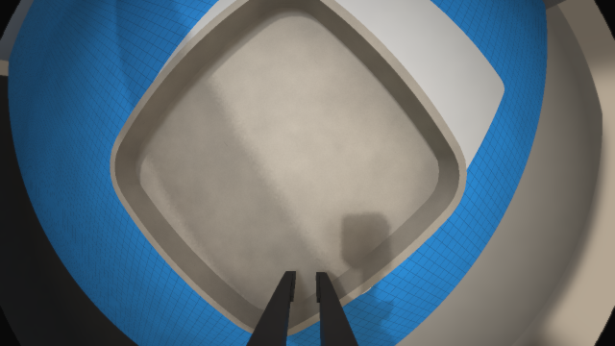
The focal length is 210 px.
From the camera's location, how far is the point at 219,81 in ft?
0.446

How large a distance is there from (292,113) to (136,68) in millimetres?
166

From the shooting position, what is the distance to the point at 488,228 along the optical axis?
0.513 ft

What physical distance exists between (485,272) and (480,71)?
1.699 metres

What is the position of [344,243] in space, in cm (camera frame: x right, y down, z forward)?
(2.8, 5.4, 15.2)

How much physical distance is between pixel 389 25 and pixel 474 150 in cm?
13.2

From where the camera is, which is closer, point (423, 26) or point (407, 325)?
point (423, 26)

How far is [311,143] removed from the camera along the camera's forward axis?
0.142 m

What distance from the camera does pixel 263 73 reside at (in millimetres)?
136

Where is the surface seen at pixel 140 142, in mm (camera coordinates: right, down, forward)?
(-145, -26, 139)

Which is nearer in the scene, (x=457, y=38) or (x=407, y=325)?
(x=457, y=38)

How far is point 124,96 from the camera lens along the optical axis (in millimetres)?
138

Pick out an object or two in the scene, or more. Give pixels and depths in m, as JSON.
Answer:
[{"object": "tray", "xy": [285, 159], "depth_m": 0.143}]

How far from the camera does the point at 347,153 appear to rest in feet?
0.469

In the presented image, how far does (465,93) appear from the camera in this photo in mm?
139

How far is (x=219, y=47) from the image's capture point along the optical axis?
0.129 meters

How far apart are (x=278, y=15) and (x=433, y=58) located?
0.437 ft
